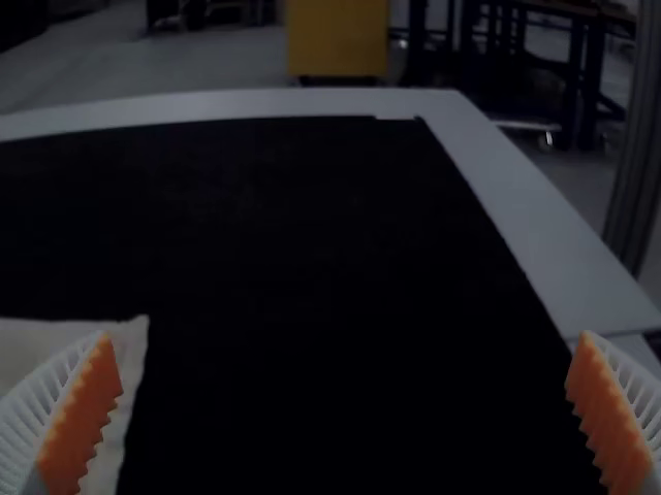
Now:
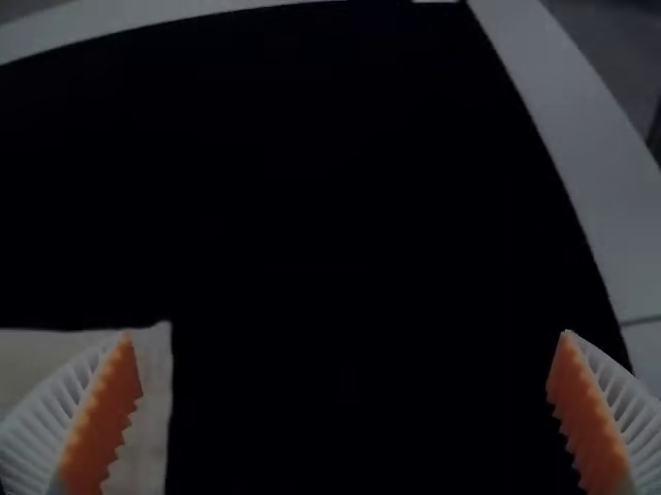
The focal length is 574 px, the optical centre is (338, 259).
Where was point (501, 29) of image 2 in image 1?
[454, 143]
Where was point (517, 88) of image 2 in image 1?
[465, 181]
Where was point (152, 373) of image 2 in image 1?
[126, 351]
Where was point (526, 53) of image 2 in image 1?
[475, 159]
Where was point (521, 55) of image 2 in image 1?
[470, 160]
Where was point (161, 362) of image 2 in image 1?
[136, 343]
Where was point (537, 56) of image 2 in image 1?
[485, 161]
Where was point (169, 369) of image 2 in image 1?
[143, 348]
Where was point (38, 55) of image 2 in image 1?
[38, 138]
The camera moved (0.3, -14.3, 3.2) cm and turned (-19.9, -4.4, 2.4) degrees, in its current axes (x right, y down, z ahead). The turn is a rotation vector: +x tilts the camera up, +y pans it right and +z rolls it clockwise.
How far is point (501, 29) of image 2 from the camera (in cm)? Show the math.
In image 1: (454, 143)
Lens distortion: too large to triangulate
Depth: about 66.1 cm
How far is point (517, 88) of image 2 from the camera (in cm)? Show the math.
In image 1: (465, 181)
Lens distortion: too large to triangulate
Depth: about 57.0 cm
